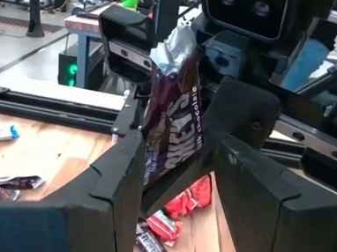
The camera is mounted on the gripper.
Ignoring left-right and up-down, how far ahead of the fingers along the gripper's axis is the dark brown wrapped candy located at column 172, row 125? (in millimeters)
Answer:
7 mm.
